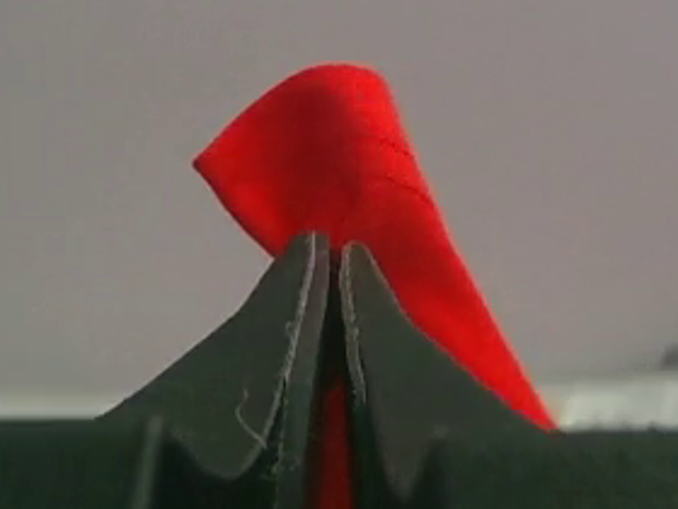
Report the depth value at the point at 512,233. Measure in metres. 0.781 metres
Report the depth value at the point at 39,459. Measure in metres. 0.034 metres
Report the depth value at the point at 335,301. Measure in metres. 0.120 metres
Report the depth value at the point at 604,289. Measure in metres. 0.886 metres
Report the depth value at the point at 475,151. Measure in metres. 0.703 metres
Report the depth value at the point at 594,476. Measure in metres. 0.033 metres
